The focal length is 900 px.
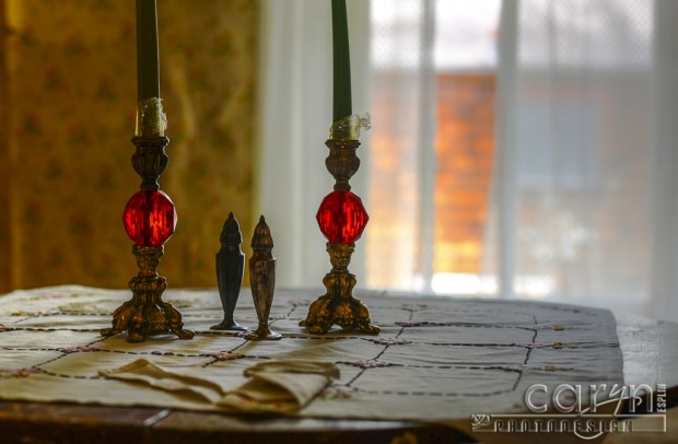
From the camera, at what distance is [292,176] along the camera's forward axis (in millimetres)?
3506

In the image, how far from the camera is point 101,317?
1.38 m

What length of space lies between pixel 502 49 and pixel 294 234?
1.06m

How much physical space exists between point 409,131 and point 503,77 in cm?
41

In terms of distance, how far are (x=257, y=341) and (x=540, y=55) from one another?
8.35 feet

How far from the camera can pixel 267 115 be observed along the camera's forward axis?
11.5ft

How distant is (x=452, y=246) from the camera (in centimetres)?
357

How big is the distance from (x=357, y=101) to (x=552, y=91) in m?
0.75

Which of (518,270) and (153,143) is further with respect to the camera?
(518,270)

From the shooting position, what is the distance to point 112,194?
3.59m

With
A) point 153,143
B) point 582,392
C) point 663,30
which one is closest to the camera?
point 582,392

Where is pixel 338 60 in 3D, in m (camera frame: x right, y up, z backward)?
(0.00, 0.22, -1.24)

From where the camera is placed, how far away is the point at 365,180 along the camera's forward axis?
11.4 ft

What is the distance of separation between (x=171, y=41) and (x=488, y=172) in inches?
52.9

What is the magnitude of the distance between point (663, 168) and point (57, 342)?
2.78 metres

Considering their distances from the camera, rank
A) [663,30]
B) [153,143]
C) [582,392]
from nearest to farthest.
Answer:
[582,392] → [153,143] → [663,30]

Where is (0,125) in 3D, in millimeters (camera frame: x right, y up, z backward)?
(-1358, 388, -3613)

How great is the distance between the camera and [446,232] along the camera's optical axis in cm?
358

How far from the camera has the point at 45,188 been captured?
362cm

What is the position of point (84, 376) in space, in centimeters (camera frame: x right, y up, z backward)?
(-27, -16, -95)

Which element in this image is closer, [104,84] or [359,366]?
[359,366]

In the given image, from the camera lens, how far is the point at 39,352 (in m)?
1.09

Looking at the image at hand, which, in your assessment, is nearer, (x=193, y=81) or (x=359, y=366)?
(x=359, y=366)
